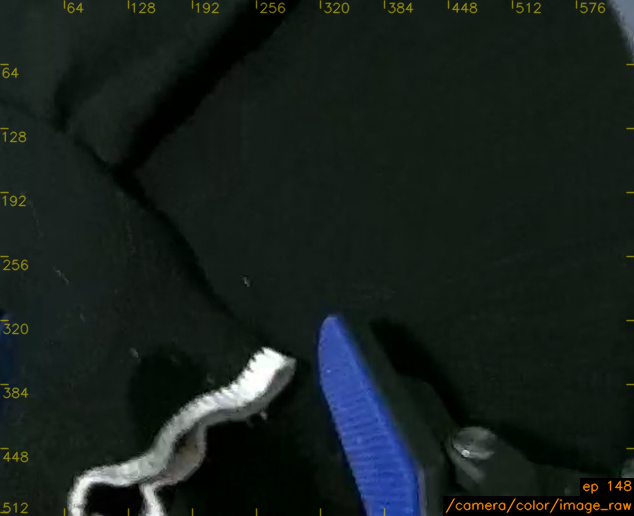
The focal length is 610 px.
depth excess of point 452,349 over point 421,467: 4.1 centimetres
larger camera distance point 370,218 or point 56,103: point 56,103
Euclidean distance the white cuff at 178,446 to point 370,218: 6.6 centimetres
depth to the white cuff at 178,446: 12.9 centimetres
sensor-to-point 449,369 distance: 12.0 centimetres
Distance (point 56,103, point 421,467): 17.6 centimetres
